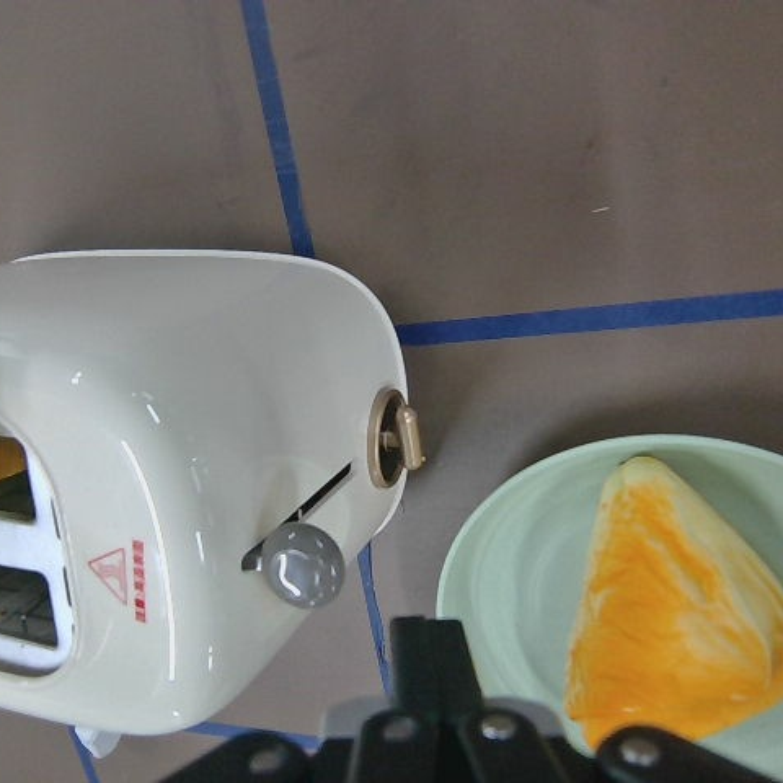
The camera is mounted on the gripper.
[request] How wide does the hand have to open to take the small grey knob at x=304, y=566?
A: 4cm
B: 2cm
[reply] B
